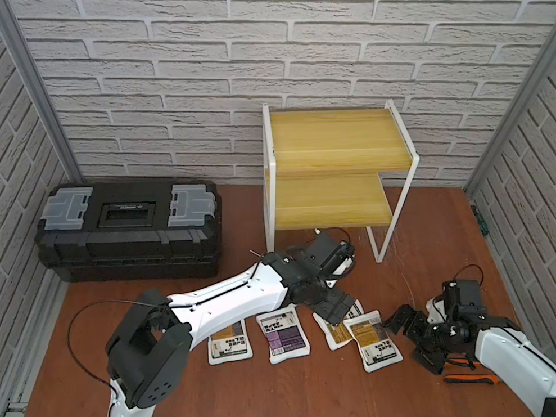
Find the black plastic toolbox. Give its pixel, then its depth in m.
(87, 230), 0.904 m
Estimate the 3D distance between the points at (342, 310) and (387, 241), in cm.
29.1
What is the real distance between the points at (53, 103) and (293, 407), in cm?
93.2
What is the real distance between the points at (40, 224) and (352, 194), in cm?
73.1
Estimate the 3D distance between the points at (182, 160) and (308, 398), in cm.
73.0
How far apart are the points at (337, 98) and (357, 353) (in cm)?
62.3
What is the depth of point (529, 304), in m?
1.00
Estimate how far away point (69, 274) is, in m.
0.99
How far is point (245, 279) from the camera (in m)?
0.58
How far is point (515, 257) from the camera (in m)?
1.06
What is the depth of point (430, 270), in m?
1.06
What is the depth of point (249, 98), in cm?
104.0
